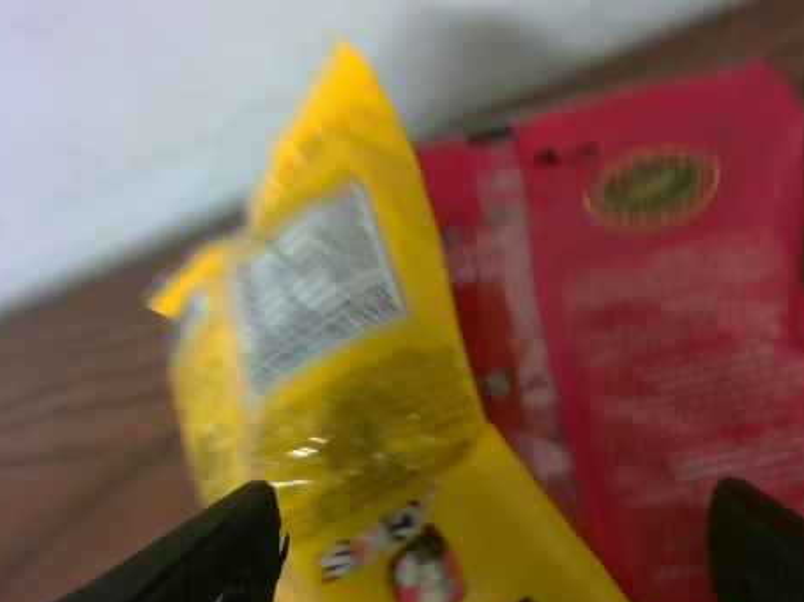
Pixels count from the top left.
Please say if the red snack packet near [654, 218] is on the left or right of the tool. right
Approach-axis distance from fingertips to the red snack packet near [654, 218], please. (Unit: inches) 1.7 in
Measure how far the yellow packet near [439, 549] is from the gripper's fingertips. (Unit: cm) 1.0 cm
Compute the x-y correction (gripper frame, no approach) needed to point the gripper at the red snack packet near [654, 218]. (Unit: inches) right by 1.4 in, up by 1.6 in
